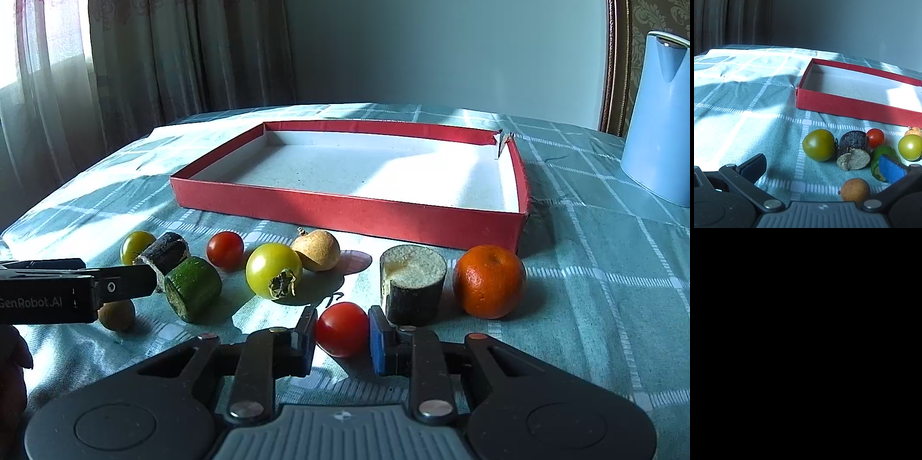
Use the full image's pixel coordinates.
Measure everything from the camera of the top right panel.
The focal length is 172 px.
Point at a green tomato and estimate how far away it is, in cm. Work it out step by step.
Position in the image: (819, 144)
Opposite edges: (817, 129), (820, 161)
Size in pixels = sqrt((820 - 817)^2 + (161 - 129)^2) = 32 px
Real size: about 3.4 cm
Depth = focal length * real size / size in pixels = 172 * 3.4 / 32 = 18.3 cm
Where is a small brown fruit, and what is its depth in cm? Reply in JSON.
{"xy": [855, 190], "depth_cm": 12.9}
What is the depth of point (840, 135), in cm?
22.4
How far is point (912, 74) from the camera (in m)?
0.615
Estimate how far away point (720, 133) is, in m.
0.185
